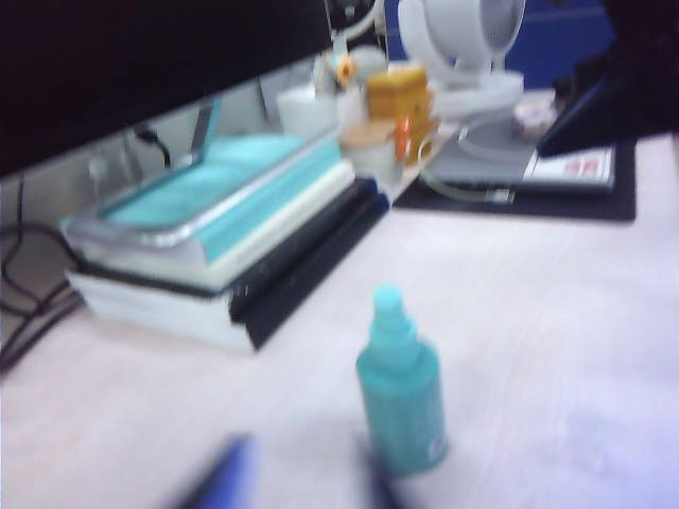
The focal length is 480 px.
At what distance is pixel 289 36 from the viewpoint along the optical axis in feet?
1.907

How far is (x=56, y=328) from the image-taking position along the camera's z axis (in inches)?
19.50

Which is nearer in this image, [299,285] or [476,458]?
[476,458]

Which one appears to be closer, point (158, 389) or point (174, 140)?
point (158, 389)

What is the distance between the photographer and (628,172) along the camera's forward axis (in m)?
0.583

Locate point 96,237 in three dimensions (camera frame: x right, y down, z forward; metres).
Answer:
(-0.224, -0.017, 0.429)

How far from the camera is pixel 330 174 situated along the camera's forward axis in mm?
548

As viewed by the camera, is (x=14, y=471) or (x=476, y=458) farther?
(x=14, y=471)

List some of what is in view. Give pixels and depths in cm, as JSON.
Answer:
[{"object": "sprayer", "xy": [402, 387], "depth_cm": 25.0}]

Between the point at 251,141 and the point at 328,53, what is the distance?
186mm

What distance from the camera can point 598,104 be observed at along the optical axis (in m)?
0.284

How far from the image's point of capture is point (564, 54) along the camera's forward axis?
1.844 metres

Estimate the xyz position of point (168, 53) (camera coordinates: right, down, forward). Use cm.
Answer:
(-15.7, -17.7, 42.2)

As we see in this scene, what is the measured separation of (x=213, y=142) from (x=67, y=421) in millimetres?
389

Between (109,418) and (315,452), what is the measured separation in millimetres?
171

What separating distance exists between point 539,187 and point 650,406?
1.053 ft

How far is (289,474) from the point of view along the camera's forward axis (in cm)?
29.8

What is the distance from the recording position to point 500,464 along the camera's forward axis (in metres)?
0.279
